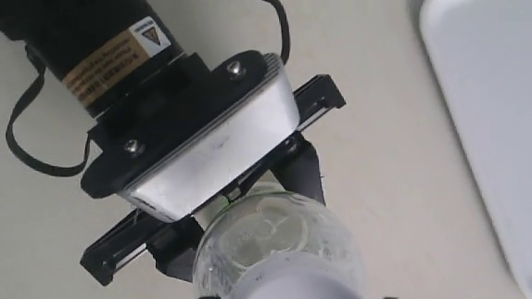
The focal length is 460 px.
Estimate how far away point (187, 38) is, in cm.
31.2
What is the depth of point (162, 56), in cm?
20.7
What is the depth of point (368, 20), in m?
0.33
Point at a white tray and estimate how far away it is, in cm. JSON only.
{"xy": [512, 60], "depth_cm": 34.0}
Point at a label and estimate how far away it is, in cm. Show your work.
Position in the image: (143, 41)
Opposite edges: (72, 92), (160, 28)
Apparent size = sqrt((160 - 72)^2 + (92 - 28)^2) = 109 px
Real size: about 4.9 cm
Distance from the camera = focal length * real size / apparent size = 460 * 4.9 / 109 = 20.7 cm
